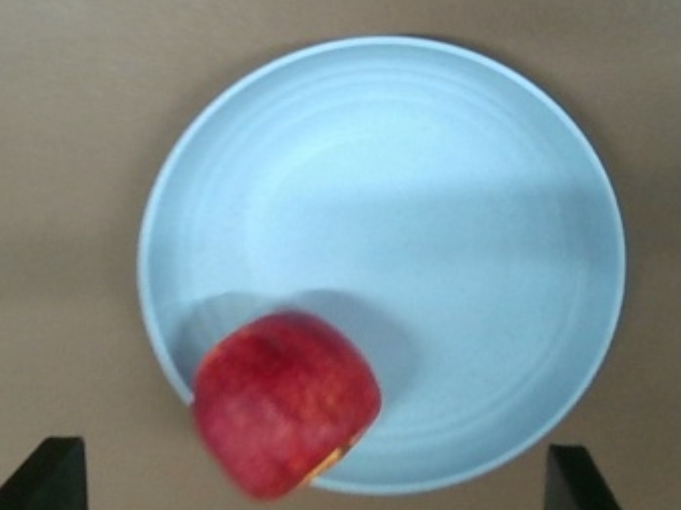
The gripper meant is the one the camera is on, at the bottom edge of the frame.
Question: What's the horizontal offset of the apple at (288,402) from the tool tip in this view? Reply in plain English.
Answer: Compared with the fingertips, the apple at (288,402) sits off to the side by 1.9 cm to the left.

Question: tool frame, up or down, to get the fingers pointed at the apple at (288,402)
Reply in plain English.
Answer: In gripper coordinates, pointing straight at the apple at (288,402) requires the gripper to move down.

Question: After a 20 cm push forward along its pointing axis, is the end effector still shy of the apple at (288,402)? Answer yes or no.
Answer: No

